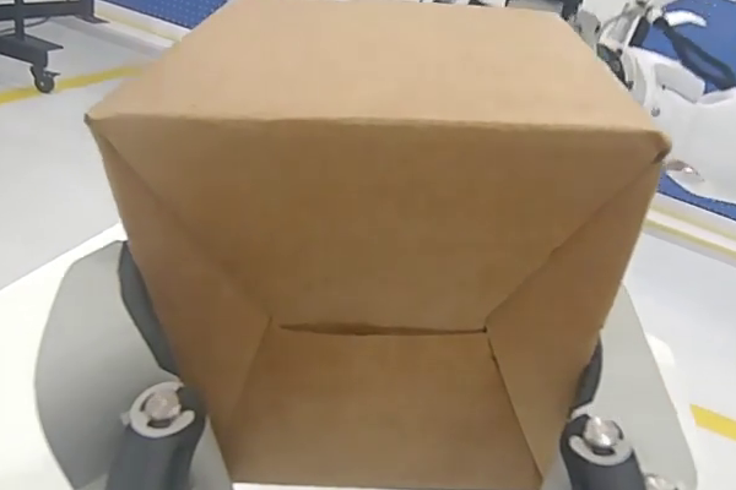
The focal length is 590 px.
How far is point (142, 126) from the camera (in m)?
0.084
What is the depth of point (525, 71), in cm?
9.8
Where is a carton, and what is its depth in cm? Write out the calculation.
Pixel: (380, 241)
Edges: (127, 231), (629, 256)
Apparent size = √((629 − 127)² + (256 − 231)²) = 503 px
Physical size ≈ 8.2 cm
Depth = focal length × physical size ÷ apparent size = 590 × 8.2 ÷ 503 = 9.6 cm
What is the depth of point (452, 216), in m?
0.091
